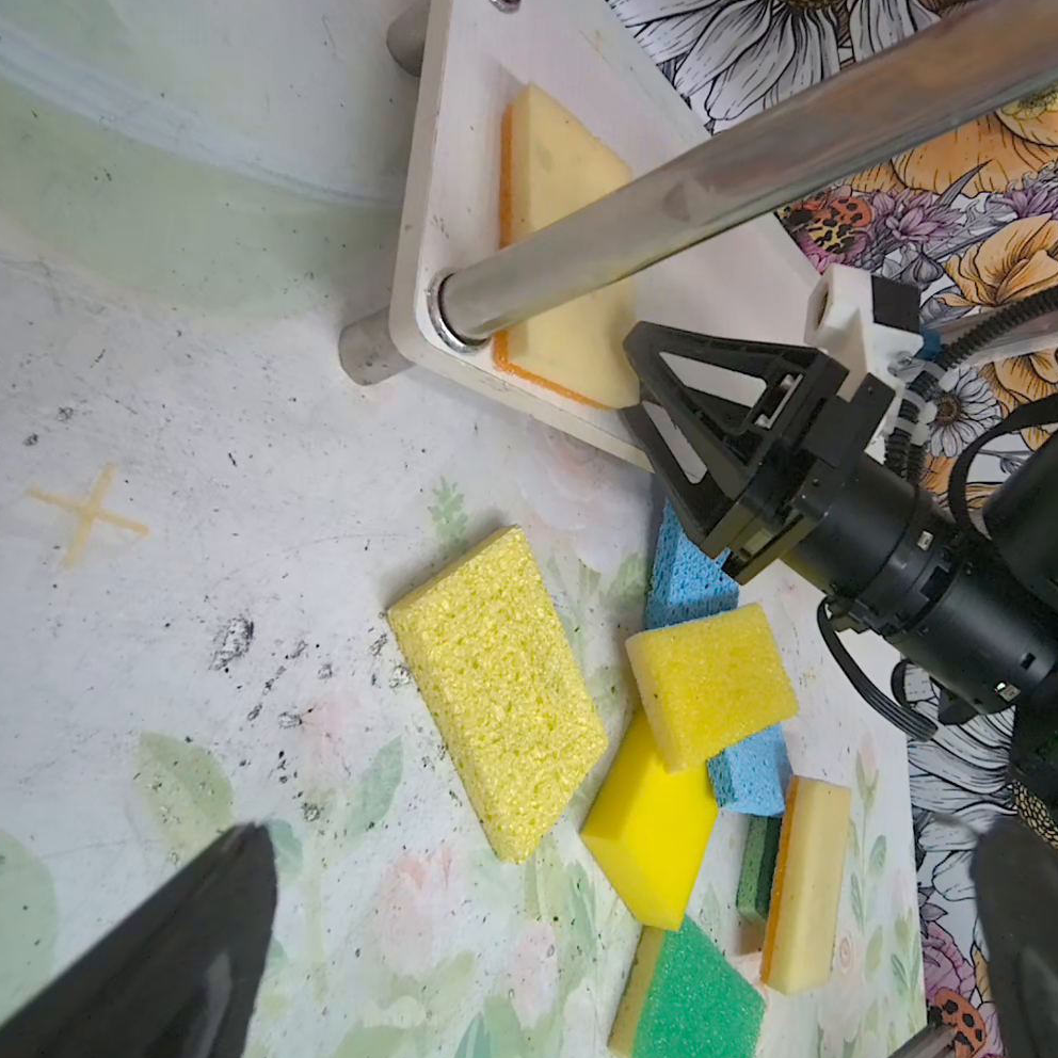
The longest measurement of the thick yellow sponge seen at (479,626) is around 5 inches.
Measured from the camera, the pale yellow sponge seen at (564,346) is 11 inches away.
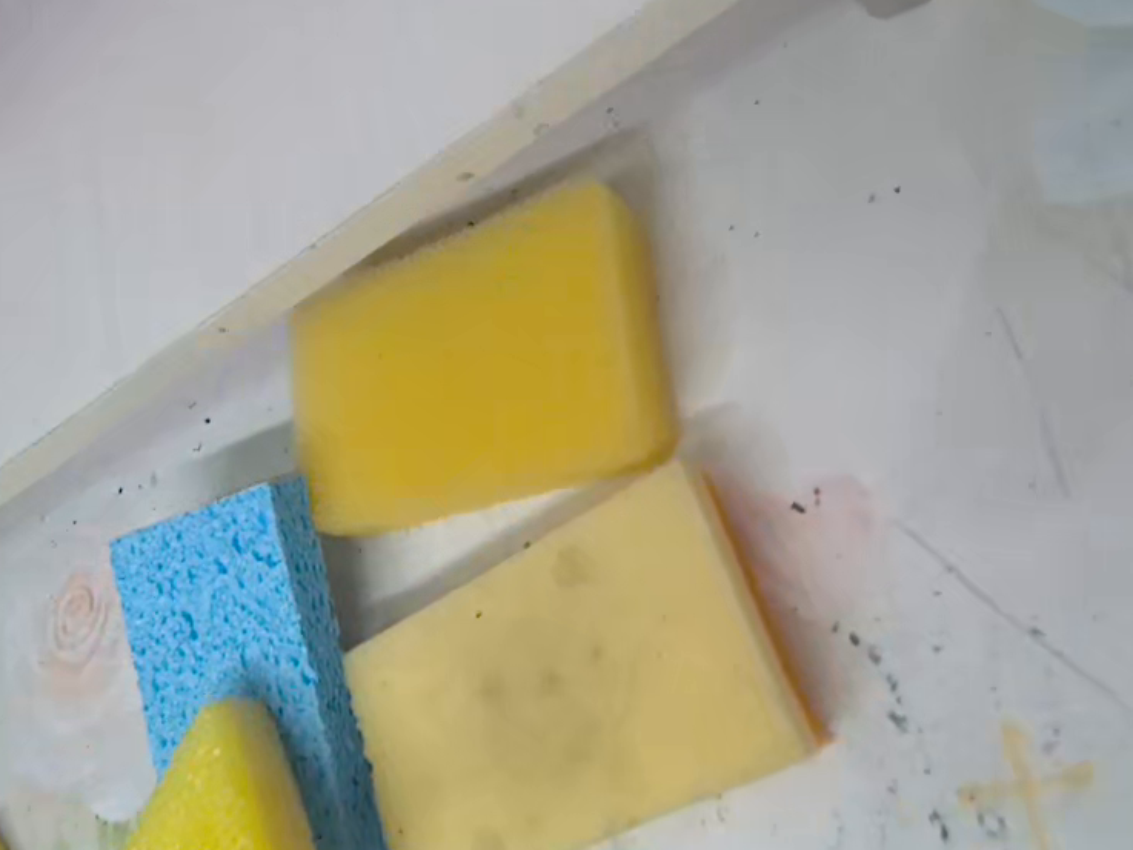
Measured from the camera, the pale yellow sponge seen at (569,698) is 10 inches away.
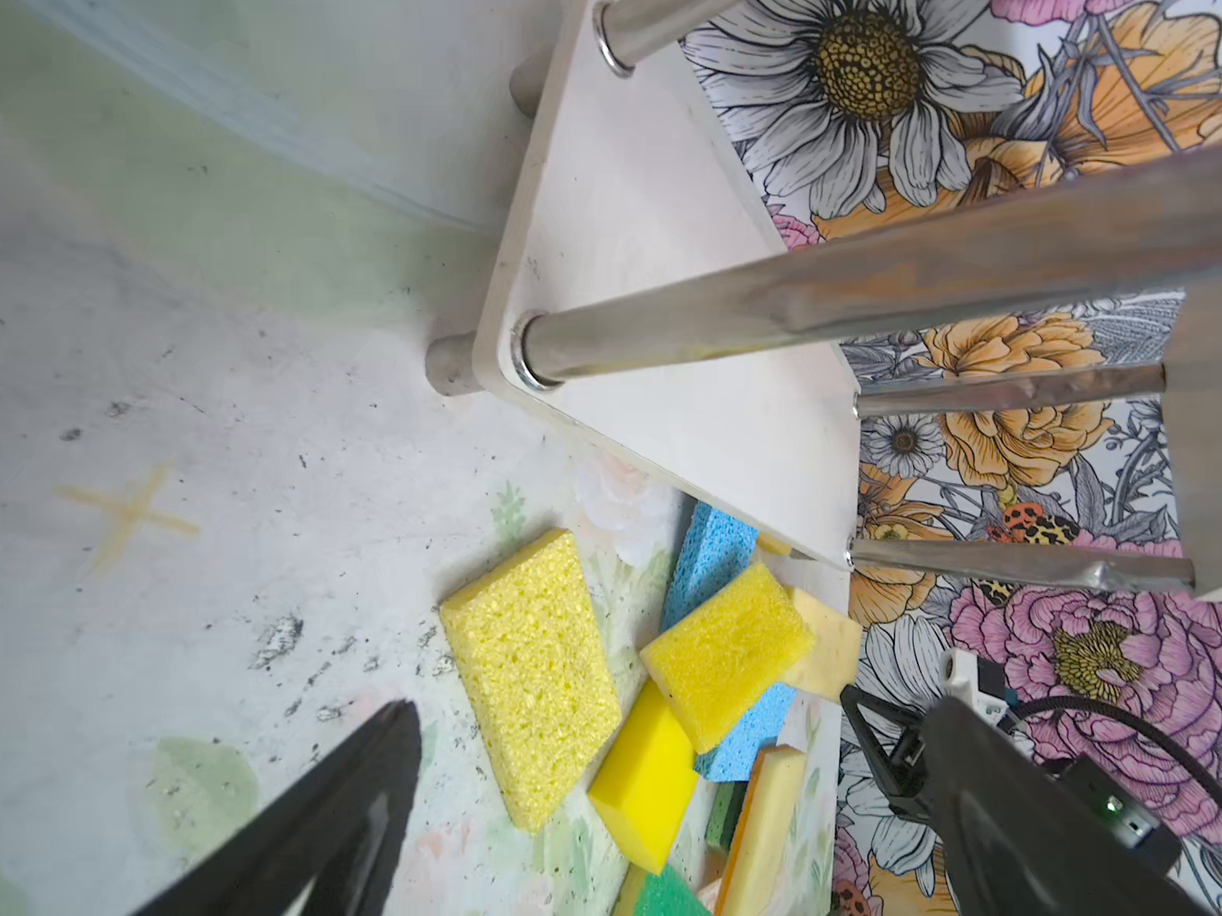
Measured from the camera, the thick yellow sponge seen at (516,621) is 10 inches away.
